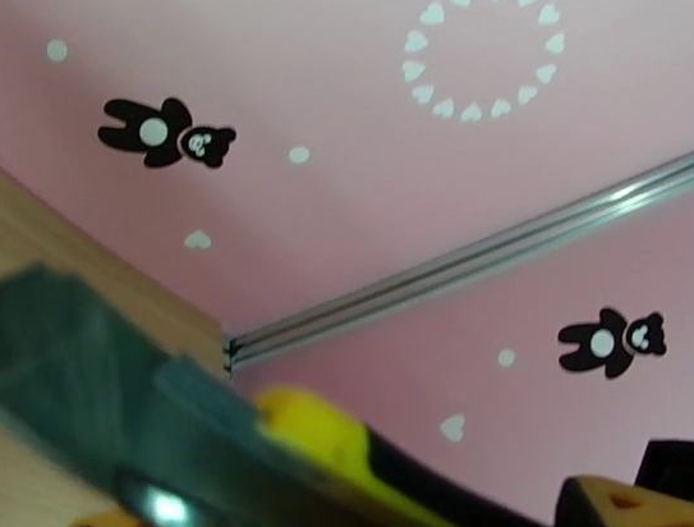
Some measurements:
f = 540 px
Tell me how far into the scene the yellow utility knife at <316, 454> sits, measured from the camera. Answer in m. Format: JSON
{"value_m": 0.055}

Guess how far the metal corner post at <508, 248> is from the lens. Answer in m. Format: JSON
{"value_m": 0.719}

Estimate depth: the grey blade at <35, 349>. Answer in m. Format: JSON
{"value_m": 0.040}

Depth estimate for the spot at <483, 12>, please. Answer in m. Format: JSON
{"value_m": 0.450}

distance from camera to the spot at <470, 352>, in m? Format: JSON
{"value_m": 0.704}

Depth-wise, how much farther is the spot at <616, 189> than the spot at <658, 53>, in m? Format: JSON
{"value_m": 0.178}

Let me know the depth of the spot at <502, 62>. Answer in m. Format: JSON
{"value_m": 0.499}

The spot at <422, 161> is less than 0.4 m from camera, true? Format: JSON
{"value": false}

